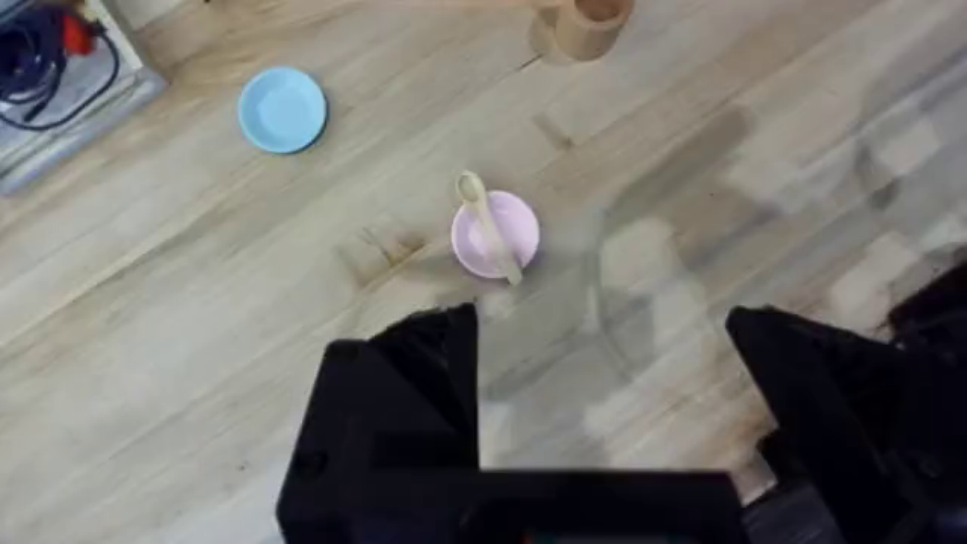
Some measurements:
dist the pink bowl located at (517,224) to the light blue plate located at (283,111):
23.9 cm
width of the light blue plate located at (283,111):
7.8 cm
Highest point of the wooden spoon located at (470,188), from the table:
1.6 cm
